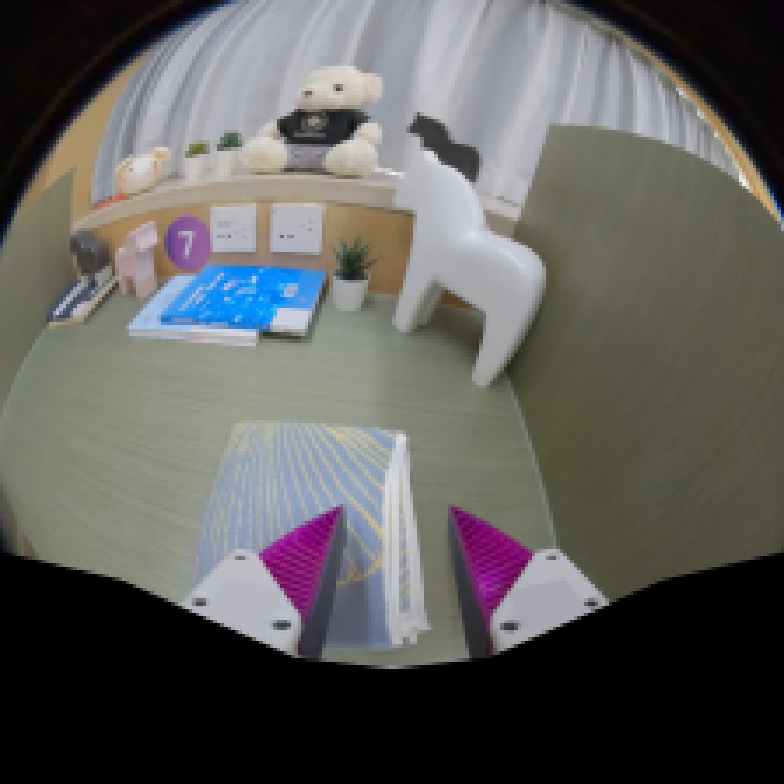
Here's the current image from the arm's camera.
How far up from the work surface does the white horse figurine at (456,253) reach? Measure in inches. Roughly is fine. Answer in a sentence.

The white horse figurine at (456,253) rises 10 inches from the work surface.

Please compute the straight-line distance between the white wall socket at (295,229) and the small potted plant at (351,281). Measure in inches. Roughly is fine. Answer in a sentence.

The vector from the white wall socket at (295,229) to the small potted plant at (351,281) has a length of 5 inches.

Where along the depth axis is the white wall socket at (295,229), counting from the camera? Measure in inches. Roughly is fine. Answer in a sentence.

The white wall socket at (295,229) lies at roughly 17 inches from the camera.

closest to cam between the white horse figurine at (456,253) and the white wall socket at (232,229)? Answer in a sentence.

Comparing the white horse figurine at (456,253) with the white wall socket at (232,229), the nearer to the camera is the white horse figurine.

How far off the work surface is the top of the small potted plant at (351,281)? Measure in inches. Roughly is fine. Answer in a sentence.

Measured up from the work surface, the highest point of the small potted plant at (351,281) is at 4 inches.

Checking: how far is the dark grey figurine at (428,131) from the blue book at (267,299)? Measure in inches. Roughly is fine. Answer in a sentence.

Between the dark grey figurine at (428,131) and the blue book at (267,299), the distance is 16 inches.

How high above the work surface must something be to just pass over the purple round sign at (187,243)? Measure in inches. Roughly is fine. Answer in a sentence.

The top of the purple round sign at (187,243) is 5 inches above the work surface.

